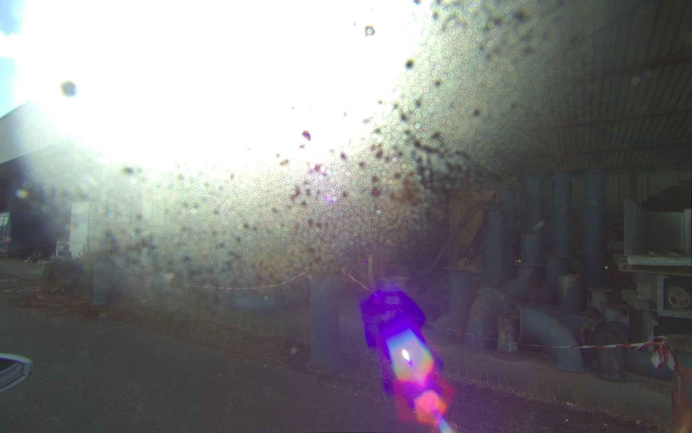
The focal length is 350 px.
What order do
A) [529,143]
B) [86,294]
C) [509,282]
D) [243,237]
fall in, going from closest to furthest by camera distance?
[509,282], [243,237], [86,294], [529,143]

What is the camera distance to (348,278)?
8.71 m

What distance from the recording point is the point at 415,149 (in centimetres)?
1404

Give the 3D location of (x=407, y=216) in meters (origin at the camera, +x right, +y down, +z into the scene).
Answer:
(3.37, -0.36, 19.66)

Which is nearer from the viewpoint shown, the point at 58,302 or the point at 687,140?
the point at 58,302

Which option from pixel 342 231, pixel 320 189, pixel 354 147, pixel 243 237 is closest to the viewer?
pixel 243 237

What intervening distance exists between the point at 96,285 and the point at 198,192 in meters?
5.19

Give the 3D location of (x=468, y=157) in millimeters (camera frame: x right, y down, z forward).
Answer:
(5034, -2612, 14647)

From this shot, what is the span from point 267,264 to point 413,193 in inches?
531

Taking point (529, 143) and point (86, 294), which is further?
point (529, 143)

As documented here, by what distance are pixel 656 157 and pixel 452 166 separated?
7.27 meters

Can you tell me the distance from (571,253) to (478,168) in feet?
33.9

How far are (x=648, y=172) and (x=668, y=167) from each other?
593 mm

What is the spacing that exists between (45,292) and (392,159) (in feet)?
40.5

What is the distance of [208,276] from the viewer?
26.5 ft

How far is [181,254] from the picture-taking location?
28.4 ft

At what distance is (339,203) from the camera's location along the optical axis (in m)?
22.3

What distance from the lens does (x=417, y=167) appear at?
16283 mm

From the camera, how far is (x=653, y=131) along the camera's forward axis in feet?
35.6

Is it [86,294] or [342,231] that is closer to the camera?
[86,294]

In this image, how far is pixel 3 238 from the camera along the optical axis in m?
16.9

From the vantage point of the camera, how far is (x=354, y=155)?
591 inches

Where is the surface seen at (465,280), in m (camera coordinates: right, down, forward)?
(1.63, 0.76, 4.83)
